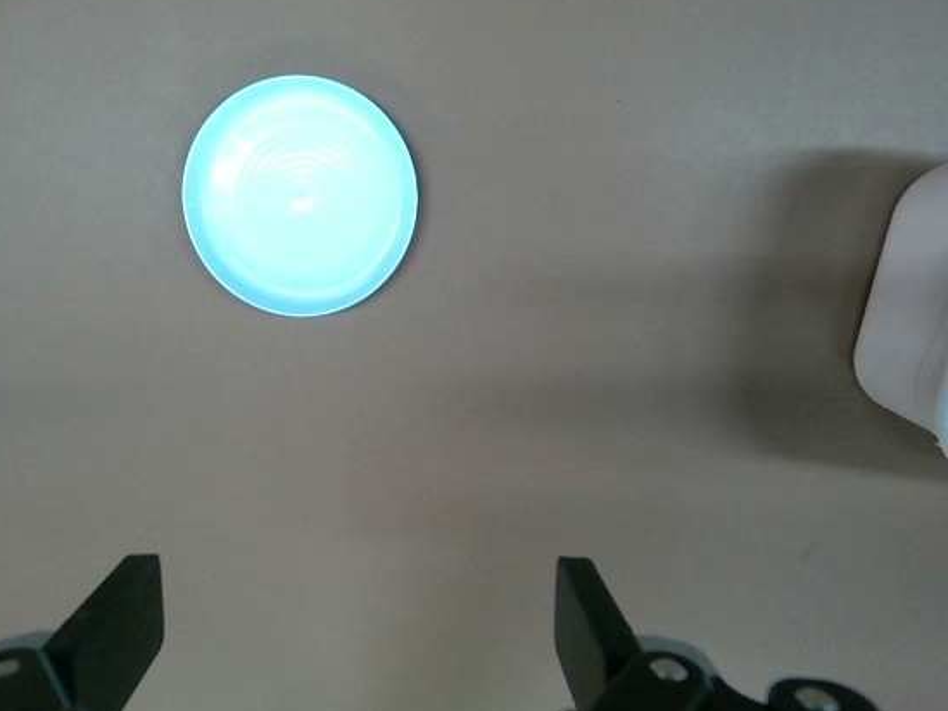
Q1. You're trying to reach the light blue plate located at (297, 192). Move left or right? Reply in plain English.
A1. That's left.

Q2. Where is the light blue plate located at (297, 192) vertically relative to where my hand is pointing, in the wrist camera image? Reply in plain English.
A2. Just 5.9 inches up.

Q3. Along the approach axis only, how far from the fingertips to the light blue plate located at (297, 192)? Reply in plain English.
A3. Something like 15.1 inches.

